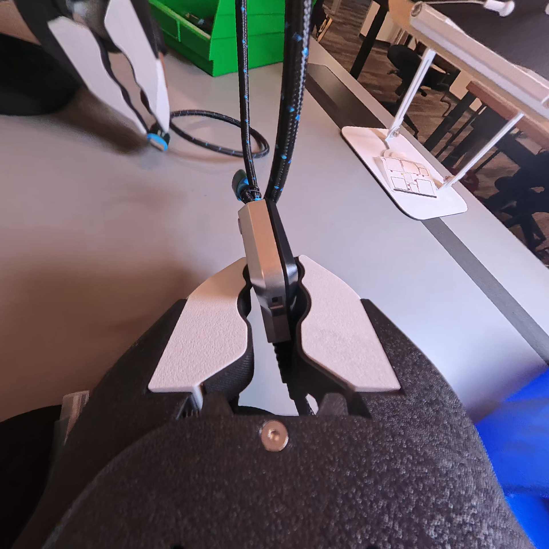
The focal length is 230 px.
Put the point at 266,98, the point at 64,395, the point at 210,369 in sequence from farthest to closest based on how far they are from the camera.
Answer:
the point at 266,98 → the point at 64,395 → the point at 210,369

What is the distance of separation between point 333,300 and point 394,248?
9.67 inches

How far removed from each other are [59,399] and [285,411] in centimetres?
14.4

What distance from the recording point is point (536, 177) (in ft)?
4.653

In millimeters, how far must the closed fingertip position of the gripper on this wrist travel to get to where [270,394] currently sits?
103

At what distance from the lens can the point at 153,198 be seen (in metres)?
0.232

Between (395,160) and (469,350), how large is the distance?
1.012ft

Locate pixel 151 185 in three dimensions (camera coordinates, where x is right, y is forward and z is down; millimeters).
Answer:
(-128, 240, -92)

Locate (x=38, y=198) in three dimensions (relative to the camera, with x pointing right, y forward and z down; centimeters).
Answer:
(-20.4, 19.9, -6.6)

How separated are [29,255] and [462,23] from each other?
48.9 cm

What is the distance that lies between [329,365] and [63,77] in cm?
40.7

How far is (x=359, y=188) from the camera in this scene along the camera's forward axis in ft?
1.129

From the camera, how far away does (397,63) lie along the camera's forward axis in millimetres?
1914

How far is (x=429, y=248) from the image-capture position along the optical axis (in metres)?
0.317

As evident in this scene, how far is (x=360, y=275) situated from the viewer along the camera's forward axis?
0.257 m

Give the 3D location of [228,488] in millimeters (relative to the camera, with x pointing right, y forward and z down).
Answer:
(-8, 42, 39)

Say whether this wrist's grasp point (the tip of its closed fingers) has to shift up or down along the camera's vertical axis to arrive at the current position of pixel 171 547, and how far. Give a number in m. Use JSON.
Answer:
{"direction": "down", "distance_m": 0.052}

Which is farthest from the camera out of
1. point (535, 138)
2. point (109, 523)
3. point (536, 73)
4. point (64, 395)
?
point (535, 138)

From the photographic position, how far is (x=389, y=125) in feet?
1.625

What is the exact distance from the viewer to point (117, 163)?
0.794ft

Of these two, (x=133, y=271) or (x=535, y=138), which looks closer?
(x=133, y=271)

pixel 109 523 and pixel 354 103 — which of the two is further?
pixel 354 103

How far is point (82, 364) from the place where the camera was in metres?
0.150

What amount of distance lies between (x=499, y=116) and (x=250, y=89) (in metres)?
1.475

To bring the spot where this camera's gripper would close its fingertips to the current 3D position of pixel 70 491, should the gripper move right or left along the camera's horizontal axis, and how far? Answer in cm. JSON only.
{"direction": "left", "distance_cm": 3.9}

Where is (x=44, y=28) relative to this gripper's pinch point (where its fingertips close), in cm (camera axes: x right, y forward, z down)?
(-17.8, 3.5, -18.3)
